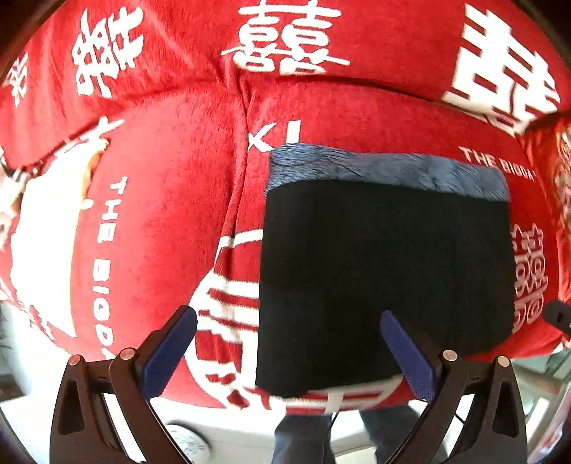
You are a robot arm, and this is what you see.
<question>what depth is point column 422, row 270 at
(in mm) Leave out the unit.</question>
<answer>150</answer>
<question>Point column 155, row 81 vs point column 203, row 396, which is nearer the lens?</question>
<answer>point column 203, row 396</answer>
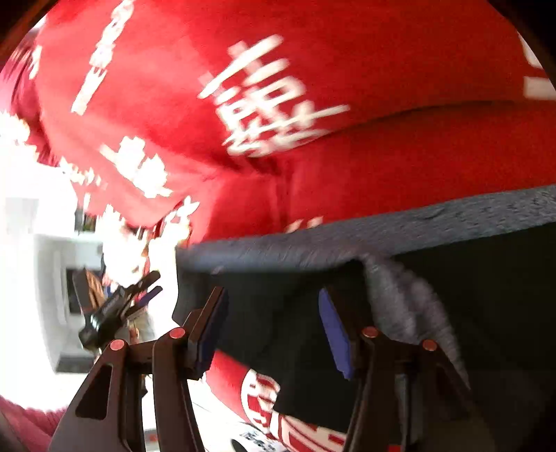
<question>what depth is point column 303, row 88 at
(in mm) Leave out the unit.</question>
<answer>145</answer>
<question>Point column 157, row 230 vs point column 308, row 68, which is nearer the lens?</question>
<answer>point column 308, row 68</answer>
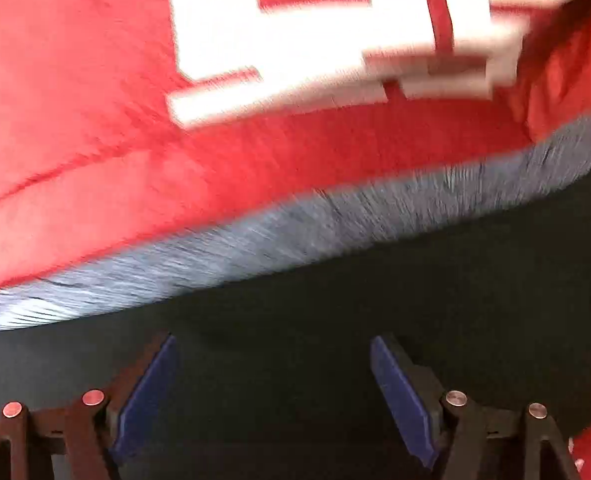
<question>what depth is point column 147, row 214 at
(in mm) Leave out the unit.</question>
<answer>174</answer>
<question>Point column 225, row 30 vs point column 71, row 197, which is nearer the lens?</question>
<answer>point column 225, row 30</answer>
